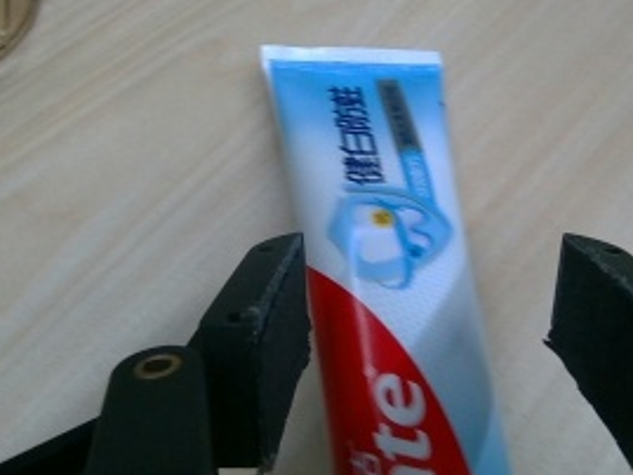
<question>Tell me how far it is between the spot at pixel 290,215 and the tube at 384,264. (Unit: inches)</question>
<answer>1.8 in.</answer>
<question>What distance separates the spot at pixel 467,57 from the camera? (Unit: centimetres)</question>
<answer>17.6 cm.</answer>
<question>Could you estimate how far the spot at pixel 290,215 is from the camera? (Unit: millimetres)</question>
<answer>157 mm.</answer>
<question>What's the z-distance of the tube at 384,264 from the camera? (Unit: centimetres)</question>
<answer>12.2 cm.</answer>
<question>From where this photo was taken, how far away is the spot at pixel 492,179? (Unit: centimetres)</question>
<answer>15.9 cm.</answer>
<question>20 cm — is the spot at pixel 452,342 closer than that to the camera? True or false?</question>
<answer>True.</answer>
